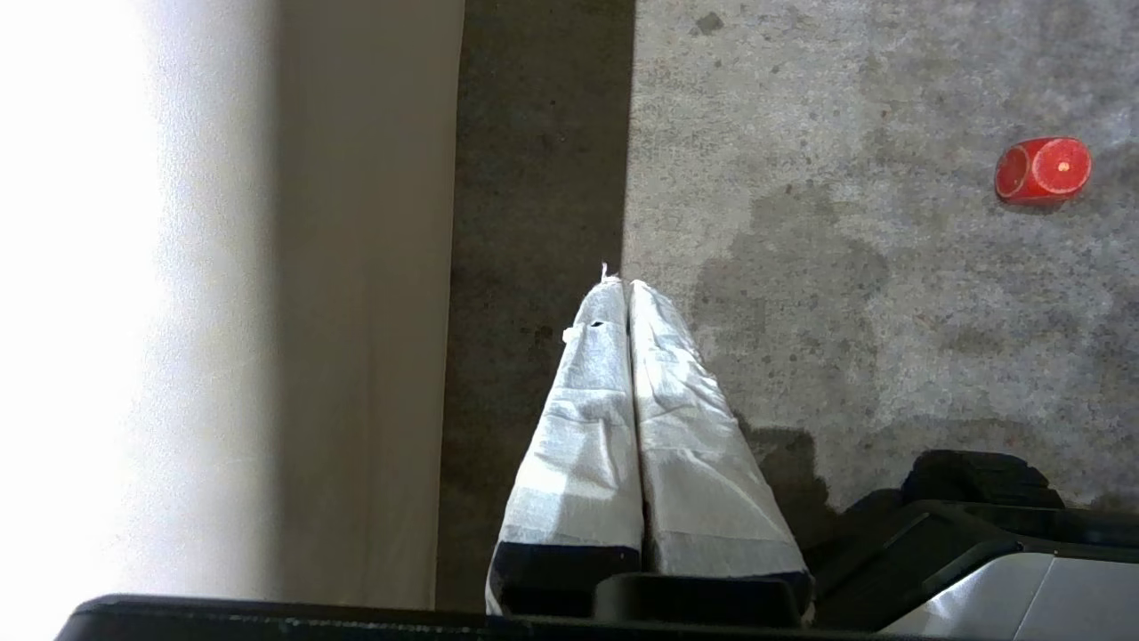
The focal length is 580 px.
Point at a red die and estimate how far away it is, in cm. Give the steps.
Position in the image: (1044, 169)
Edge pixels: (1043, 137), (1043, 205)
Size in the image = 205 − 137 = 68 px
Physical size ≈ 5.7 cm
Distance = focal length × physical size ÷ size in the image = 580 × 5.7 ÷ 68 = 48.6 cm
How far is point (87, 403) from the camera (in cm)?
13.6
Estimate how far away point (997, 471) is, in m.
0.476
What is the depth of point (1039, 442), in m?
0.555
